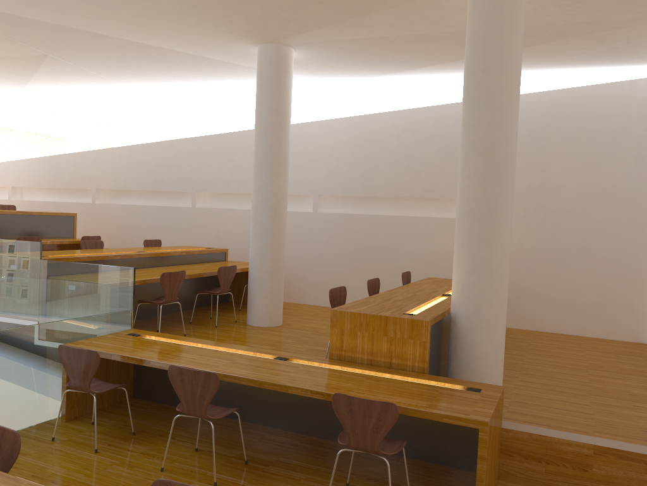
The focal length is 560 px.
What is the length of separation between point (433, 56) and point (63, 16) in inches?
166

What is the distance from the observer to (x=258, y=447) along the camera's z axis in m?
4.04

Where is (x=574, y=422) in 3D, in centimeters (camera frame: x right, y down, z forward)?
(169, 121, 377)

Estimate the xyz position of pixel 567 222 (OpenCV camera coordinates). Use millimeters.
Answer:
(3017, -254, 6922)

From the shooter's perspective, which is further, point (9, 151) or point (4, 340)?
point (9, 151)

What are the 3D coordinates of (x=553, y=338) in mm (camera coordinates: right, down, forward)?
(2725, 1133, 6631)

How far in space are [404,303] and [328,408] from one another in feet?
3.60

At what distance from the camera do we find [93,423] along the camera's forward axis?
4305mm

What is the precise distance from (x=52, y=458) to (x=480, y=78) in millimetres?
4003

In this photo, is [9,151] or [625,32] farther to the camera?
[9,151]

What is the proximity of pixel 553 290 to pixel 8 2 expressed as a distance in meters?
7.08

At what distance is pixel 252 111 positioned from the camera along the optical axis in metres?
8.85

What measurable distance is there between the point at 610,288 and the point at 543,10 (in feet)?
11.6

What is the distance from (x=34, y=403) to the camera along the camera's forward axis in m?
4.22

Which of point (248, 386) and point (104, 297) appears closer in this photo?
point (248, 386)

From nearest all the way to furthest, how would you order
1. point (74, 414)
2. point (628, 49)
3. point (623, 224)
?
point (74, 414) < point (628, 49) < point (623, 224)

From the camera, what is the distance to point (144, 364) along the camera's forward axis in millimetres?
3998

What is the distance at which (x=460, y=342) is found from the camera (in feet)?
14.1

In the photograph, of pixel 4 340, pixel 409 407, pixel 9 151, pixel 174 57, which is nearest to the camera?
pixel 409 407

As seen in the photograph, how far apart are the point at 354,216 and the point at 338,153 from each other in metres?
0.94

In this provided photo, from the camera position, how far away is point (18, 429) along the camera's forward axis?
4116 mm

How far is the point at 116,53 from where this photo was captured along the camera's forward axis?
295 inches

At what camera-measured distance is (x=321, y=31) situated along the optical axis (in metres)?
5.86
